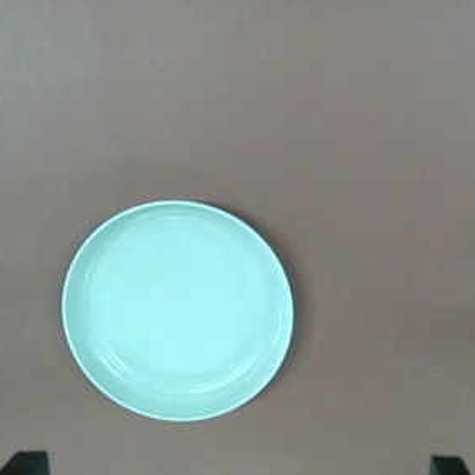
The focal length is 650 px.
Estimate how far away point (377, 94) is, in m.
0.536
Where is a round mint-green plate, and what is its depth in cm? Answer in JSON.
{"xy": [177, 307], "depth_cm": 57.4}
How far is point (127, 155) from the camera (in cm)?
55.1
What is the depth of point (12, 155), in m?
0.553
